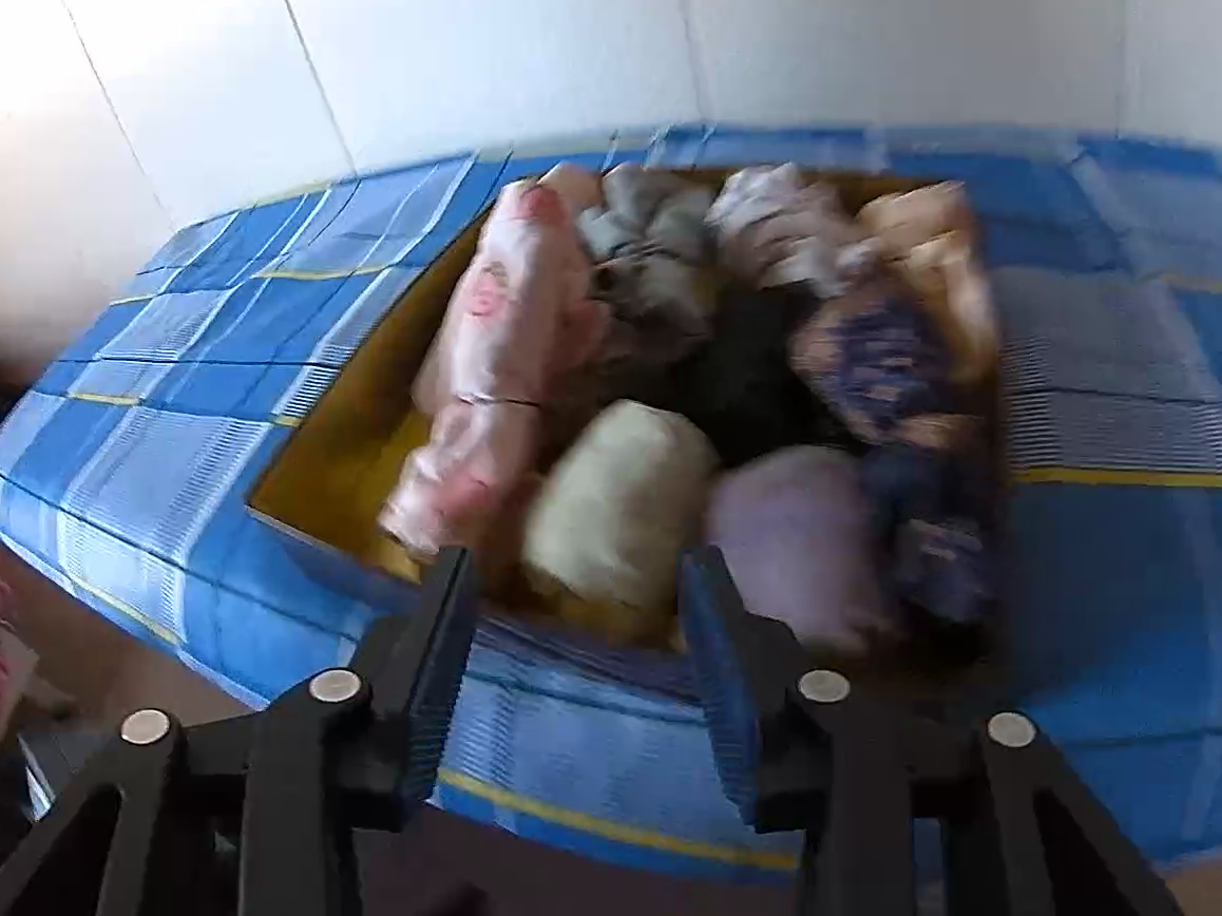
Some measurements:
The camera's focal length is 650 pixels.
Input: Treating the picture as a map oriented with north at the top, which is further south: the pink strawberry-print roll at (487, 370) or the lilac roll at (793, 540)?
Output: The lilac roll
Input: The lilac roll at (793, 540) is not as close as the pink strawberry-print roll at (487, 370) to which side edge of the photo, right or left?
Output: Left
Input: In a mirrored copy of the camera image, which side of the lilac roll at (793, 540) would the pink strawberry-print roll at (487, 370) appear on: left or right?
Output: Right
